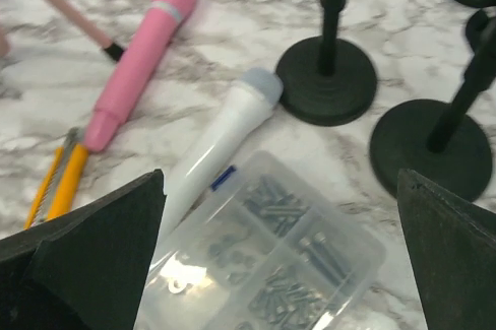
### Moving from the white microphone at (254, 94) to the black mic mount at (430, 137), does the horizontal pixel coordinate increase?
yes

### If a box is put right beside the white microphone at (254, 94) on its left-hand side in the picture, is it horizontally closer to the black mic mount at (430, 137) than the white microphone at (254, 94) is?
no

